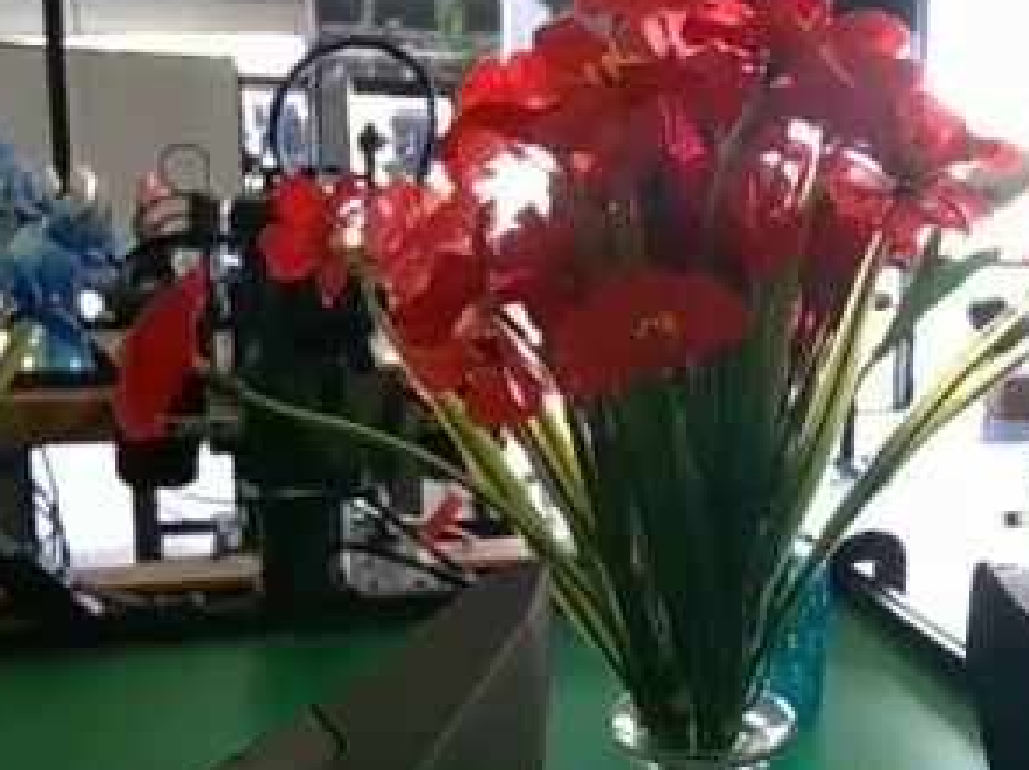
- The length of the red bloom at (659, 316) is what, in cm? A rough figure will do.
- 4 cm.
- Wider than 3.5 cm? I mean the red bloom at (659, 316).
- No.
